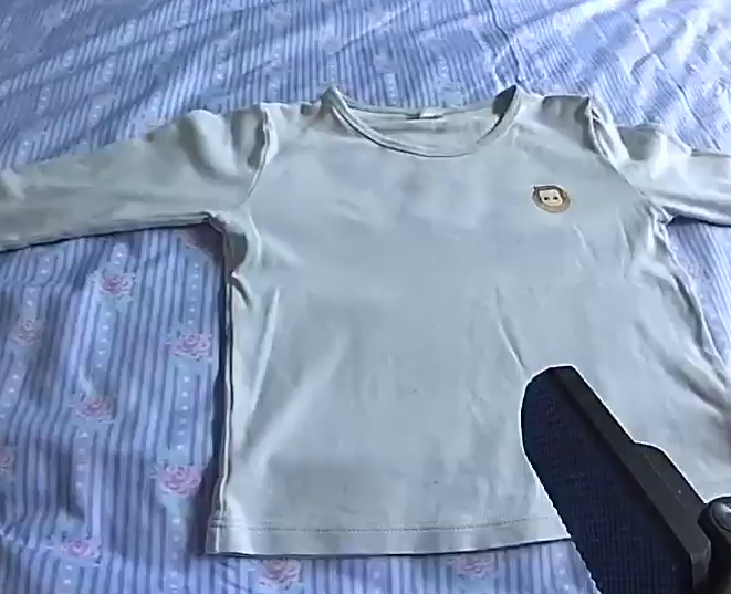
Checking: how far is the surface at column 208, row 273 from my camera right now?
43 cm

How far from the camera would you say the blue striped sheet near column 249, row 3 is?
68 cm

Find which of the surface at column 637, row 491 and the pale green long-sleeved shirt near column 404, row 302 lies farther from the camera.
the pale green long-sleeved shirt near column 404, row 302

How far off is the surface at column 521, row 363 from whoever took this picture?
42 cm

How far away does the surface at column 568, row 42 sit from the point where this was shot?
66 cm

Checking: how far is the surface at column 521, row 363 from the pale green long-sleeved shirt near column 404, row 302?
8 cm

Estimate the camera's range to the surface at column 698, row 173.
54 cm

